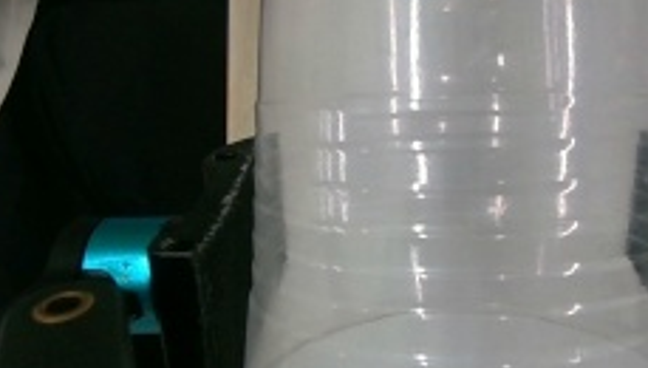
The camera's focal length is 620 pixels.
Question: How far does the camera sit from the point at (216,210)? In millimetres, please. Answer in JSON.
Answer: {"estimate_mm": 79}

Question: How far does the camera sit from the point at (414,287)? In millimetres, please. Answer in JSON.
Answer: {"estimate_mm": 73}

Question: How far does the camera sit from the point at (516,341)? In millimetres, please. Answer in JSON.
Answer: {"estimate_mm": 70}

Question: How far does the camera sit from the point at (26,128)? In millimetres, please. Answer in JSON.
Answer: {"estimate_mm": 397}

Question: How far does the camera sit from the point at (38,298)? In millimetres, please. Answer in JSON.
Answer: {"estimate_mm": 66}

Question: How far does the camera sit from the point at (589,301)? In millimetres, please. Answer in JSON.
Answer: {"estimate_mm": 71}

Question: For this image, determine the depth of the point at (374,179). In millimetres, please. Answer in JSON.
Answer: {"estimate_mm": 74}

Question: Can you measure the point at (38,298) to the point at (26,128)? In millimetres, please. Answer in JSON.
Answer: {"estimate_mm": 367}

